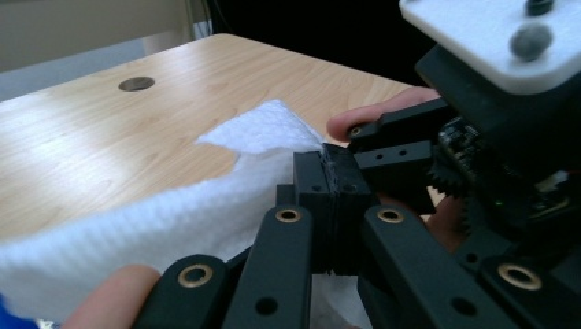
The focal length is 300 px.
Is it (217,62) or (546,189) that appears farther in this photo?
(217,62)

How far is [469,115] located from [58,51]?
66.79 inches

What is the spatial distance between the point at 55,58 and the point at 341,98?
147.3 cm

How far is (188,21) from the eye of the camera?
1752mm

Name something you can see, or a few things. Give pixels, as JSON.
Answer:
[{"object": "white wipe", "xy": [170, 206]}]

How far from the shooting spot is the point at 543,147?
7.5cm

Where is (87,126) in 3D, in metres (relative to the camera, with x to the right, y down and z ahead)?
(-0.234, -0.044, 0.340)

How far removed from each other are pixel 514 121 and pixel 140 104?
401 mm

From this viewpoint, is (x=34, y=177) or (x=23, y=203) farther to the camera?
(x=34, y=177)

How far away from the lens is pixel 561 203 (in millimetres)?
83

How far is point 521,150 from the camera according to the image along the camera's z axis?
7.7cm

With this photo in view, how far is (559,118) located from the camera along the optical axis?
6.8 centimetres

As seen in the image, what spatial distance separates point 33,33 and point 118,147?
4.451 feet

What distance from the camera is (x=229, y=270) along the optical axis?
2.51 inches

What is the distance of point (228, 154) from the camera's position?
1.011ft

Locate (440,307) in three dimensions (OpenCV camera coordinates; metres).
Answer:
(0.025, 0.024, 0.048)

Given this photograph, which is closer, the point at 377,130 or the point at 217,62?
the point at 377,130

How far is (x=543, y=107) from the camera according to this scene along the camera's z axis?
68 mm
